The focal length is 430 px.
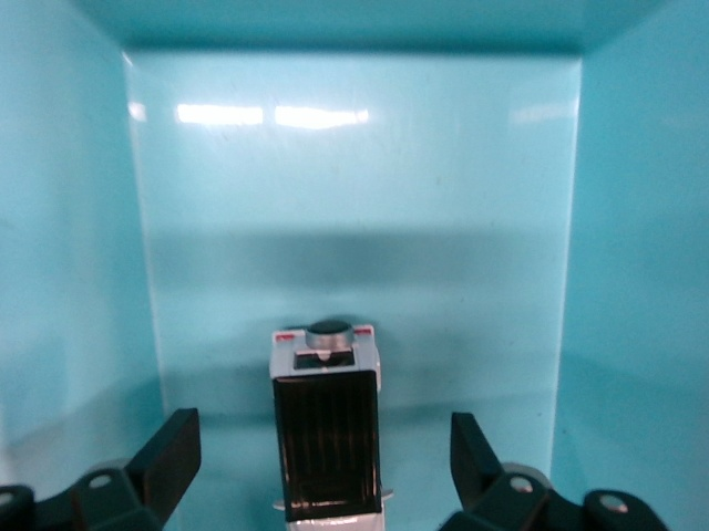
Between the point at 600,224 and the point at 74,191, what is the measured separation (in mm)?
229

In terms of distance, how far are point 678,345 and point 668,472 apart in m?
0.055

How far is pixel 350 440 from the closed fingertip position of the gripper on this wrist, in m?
0.023

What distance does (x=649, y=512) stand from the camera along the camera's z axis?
0.310ft

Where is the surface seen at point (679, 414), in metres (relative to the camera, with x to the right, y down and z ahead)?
(0.129, 0.059, 0.169)

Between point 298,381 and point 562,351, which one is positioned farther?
point 562,351

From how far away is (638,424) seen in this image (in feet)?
0.626

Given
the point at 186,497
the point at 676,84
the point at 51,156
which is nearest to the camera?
the point at 51,156

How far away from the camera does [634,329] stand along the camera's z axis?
19.0 centimetres

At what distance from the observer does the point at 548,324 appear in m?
0.241

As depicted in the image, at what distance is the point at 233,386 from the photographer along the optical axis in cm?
22.6

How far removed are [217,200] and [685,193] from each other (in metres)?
0.199

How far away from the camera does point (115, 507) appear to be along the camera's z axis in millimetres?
97

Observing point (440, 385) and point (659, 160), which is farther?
point (440, 385)

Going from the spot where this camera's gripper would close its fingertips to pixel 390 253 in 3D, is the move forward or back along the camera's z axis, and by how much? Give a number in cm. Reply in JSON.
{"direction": "forward", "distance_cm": 5.9}

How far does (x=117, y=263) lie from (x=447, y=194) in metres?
0.158

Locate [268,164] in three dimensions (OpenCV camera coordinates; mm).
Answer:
(-43, -50, 208)

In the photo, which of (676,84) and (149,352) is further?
(149,352)

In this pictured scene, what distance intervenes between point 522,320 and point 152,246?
0.651 feet

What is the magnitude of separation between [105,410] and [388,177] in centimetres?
16.2

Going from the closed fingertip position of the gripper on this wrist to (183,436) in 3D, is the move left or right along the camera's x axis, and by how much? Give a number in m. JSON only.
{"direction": "left", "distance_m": 0.045}

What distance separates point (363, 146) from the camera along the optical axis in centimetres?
21.1

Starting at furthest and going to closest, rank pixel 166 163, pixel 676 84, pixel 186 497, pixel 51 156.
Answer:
pixel 186 497, pixel 166 163, pixel 676 84, pixel 51 156

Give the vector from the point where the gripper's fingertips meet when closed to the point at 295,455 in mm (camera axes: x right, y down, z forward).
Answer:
(-15, 19, 16)

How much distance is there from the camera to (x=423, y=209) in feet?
0.723

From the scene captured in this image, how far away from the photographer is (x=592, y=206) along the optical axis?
21.4 cm

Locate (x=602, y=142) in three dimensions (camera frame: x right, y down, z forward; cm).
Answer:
(11.8, -6.0, 20.5)
